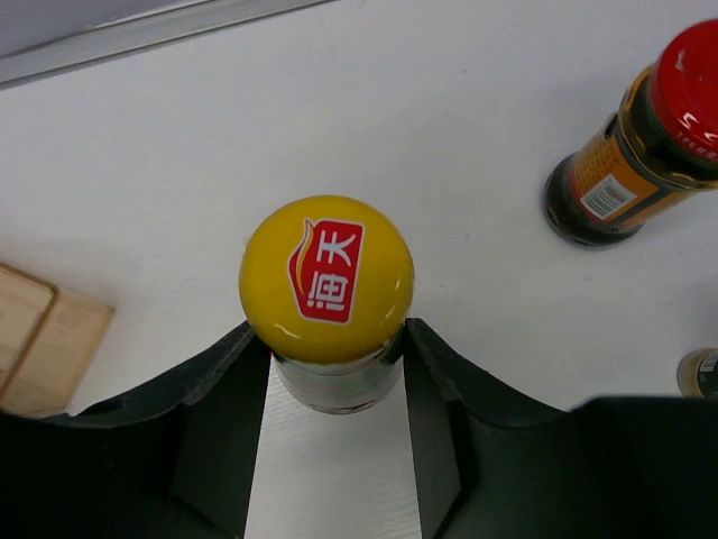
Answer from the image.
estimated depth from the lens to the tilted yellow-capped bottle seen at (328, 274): 3.0 inches
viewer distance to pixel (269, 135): 12.7 inches
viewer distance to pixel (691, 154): 7.1 inches
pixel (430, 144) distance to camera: 12.5 inches
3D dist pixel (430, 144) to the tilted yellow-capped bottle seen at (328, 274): 10.5 inches
